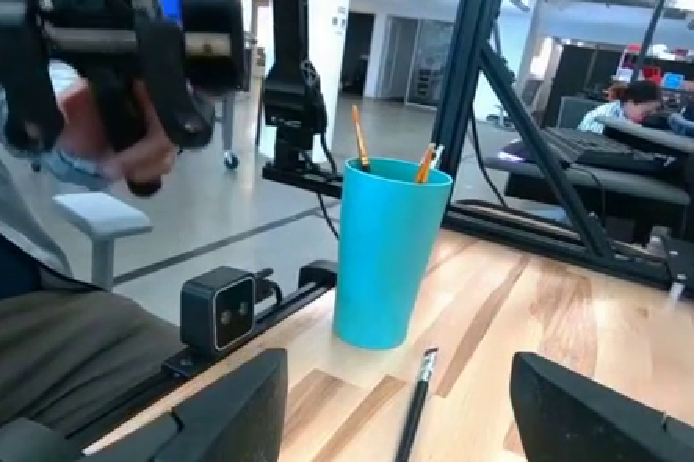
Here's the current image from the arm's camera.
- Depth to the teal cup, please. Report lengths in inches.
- Roughly 13 in
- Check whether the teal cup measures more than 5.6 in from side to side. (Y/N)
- N
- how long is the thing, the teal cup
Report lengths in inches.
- Roughly 6 in
